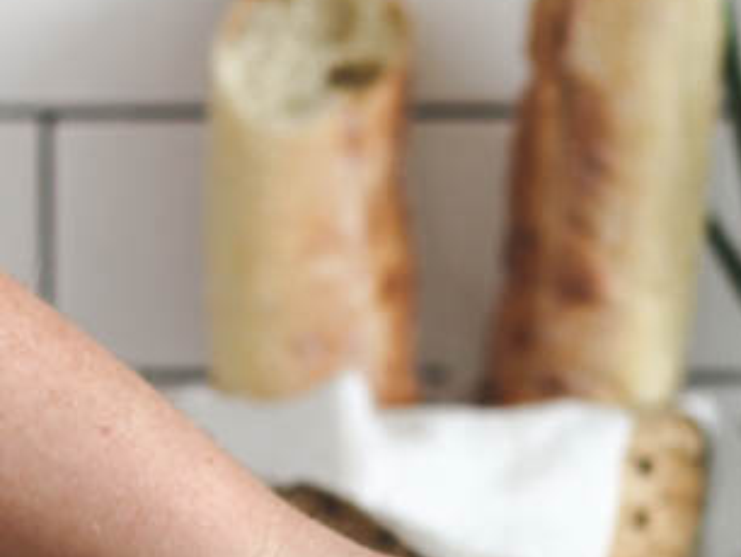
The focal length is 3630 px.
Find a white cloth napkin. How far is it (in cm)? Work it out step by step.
Pixel: (449, 473)
Opposite edges: (173, 400), (616, 514)
Apparent span = √((616 − 173)² + (514 − 400)²) = 457 px
Physical span ≈ 13.3 cm
Distance = focal length × physical span ÷ apparent span = 3630 × 13.3 ÷ 457 = 105.6 cm
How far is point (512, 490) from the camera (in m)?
1.058
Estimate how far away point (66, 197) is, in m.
1.193
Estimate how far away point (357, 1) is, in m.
1.135
